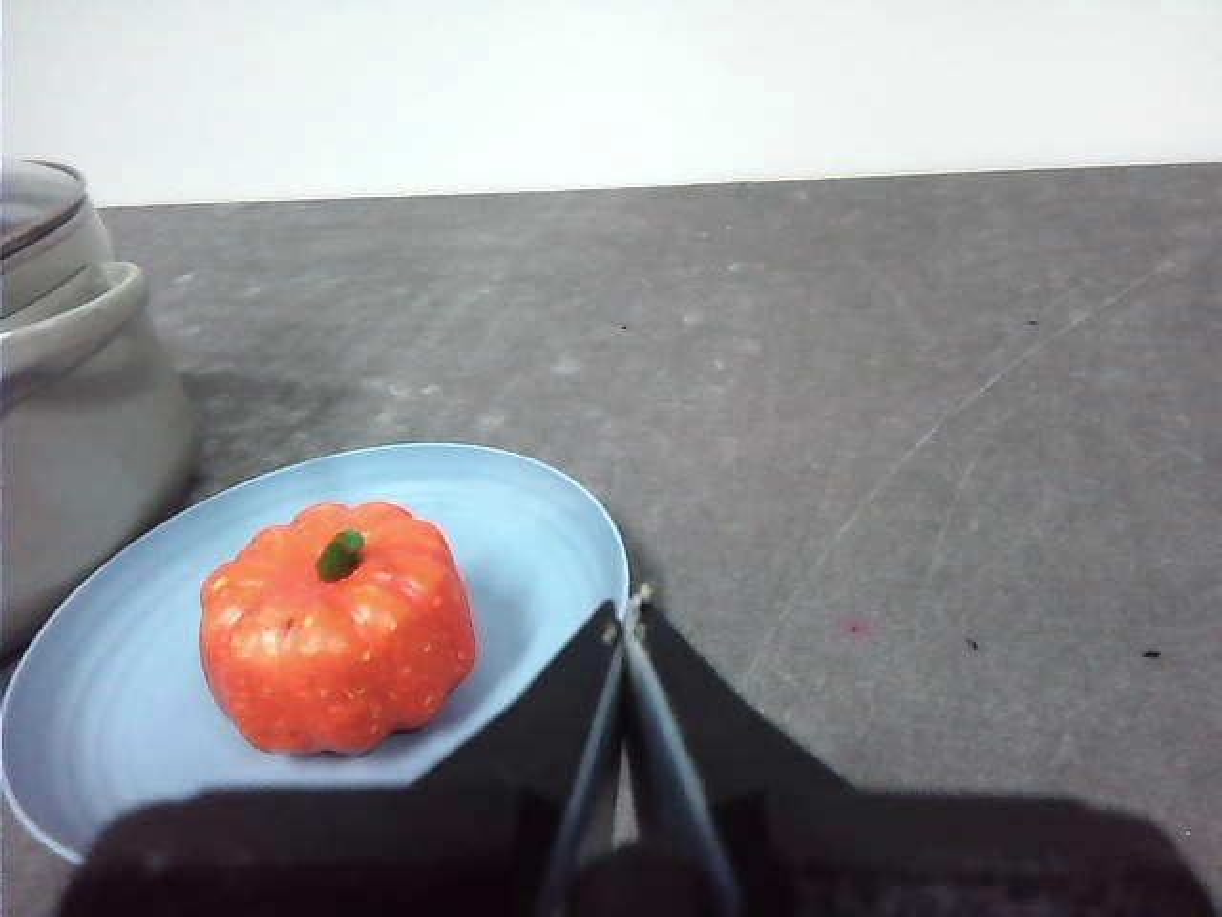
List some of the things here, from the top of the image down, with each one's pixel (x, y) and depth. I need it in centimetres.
1. gray ceramic pot: [98, 440]; 30.8 cm
2. orange toy pumpkin: [337, 627]; 23.8 cm
3. light blue plate: [109, 711]; 28.5 cm

